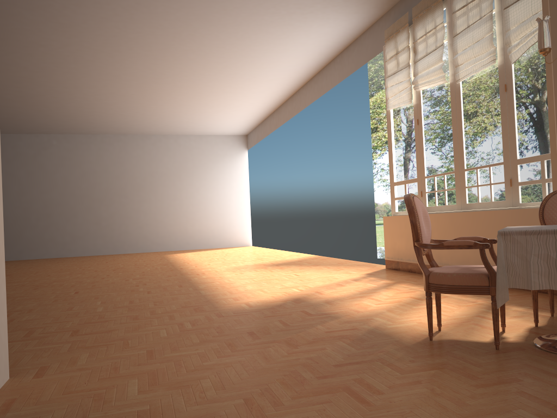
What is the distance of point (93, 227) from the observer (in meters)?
15.9

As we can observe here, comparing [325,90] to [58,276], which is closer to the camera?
[58,276]

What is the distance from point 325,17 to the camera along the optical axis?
766 cm

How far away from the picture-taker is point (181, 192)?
16698 millimetres

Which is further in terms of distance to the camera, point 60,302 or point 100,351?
point 60,302

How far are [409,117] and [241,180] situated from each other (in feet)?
35.7

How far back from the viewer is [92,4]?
6837 mm

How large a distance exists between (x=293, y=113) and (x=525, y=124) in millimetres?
7841

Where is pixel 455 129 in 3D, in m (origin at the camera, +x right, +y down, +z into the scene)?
(2.16, -1.04, 5.91)

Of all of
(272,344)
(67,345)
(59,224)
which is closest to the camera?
(272,344)

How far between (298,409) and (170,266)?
8037mm

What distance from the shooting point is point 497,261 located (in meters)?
2.56

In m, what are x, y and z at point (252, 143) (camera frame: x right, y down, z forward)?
(-0.89, -2.44, 16.63)

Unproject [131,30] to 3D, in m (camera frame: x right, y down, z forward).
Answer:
(-2.38, -2.98, 7.81)

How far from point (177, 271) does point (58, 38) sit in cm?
439

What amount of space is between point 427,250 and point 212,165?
47.0 feet

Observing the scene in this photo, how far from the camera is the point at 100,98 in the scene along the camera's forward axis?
11.7 m

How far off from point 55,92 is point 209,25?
17.0ft

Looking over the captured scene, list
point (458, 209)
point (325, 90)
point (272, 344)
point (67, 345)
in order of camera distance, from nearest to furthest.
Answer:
point (272, 344)
point (67, 345)
point (458, 209)
point (325, 90)

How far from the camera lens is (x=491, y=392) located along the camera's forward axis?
2087 mm

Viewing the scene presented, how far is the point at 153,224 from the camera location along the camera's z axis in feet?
53.8

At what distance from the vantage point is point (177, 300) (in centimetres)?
519

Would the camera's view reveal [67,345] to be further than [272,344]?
Yes
